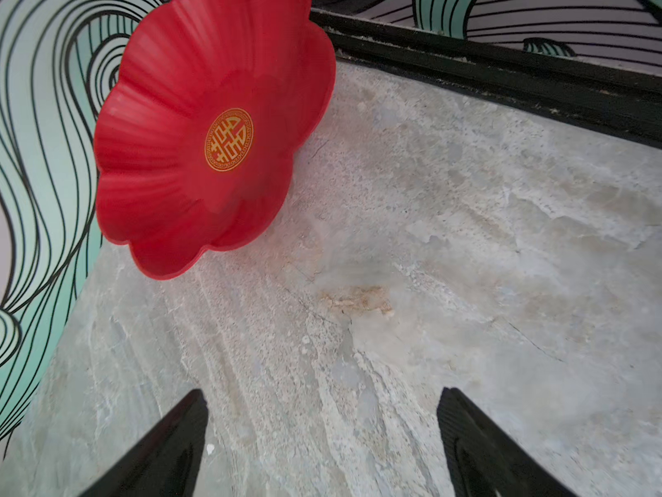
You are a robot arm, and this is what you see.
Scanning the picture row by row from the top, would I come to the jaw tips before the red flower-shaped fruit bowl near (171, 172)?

no

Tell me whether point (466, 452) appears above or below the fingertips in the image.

below

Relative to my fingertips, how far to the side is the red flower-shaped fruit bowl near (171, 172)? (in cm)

15.5 to the left

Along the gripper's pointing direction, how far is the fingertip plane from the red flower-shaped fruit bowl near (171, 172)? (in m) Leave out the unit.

0.234

